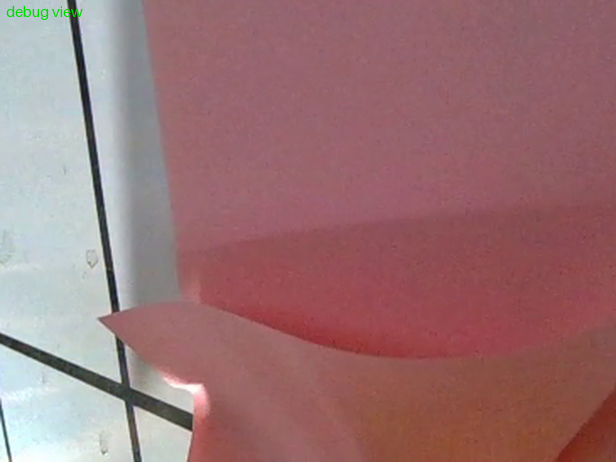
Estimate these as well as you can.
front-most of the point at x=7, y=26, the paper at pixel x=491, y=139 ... the paper at pixel x=491, y=139
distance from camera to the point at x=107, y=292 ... 14.7 cm
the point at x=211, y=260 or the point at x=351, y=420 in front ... the point at x=351, y=420
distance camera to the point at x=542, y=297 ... 6.7 cm
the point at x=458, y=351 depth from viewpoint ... 7.6 cm
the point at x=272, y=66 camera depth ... 9.6 cm
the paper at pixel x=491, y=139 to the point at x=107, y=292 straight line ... 10.2 cm
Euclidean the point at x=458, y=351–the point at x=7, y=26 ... 14.1 cm
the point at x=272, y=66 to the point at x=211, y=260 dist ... 3.5 cm
